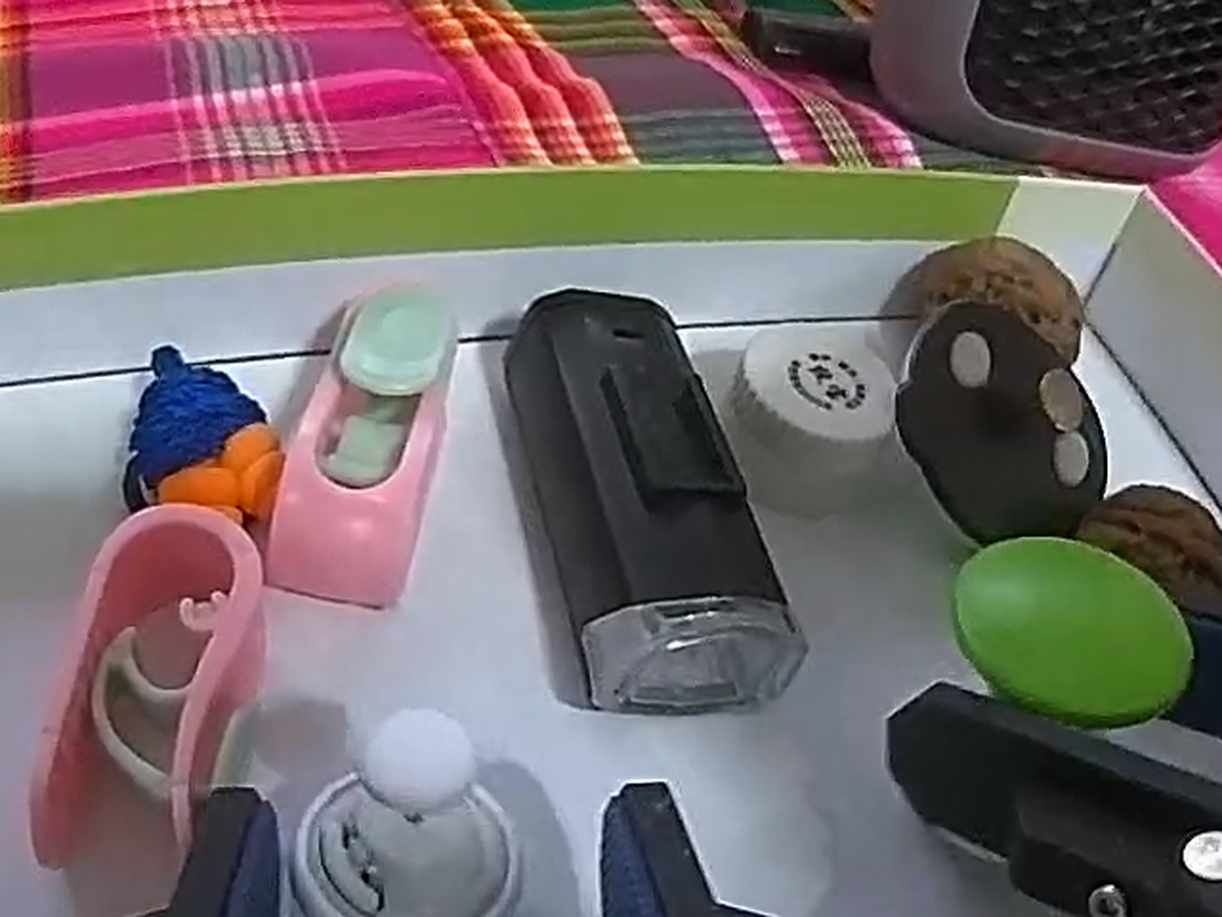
Question: Which side of the black disc at 1003,428, left or right, should a spoon go if it must sit between the black disc at 1003,428 and the white knob at 409,847 in the picture?
Answer: Left.

Question: With col = int(2 * x / width), which index would the black disc at 1003,428 get, column 0 or column 1?
Answer: Column 1.

Question: If an outpainting tool extended the scene outward past the blue-orange toy at 195,438, away from the white knob at 409,847, which border would grow, right or left?
Answer: Left.

Question: When swapping the blue-orange toy at 195,438 and the black torch at 650,493, which object travels toward the right of the frame: the black torch at 650,493 or the blue-orange toy at 195,438?
Answer: The blue-orange toy.

Question: Trimming the picture strip by strip from its top, does the white knob at 409,847 survive longer than the blue-orange toy at 195,438?
Answer: Yes.

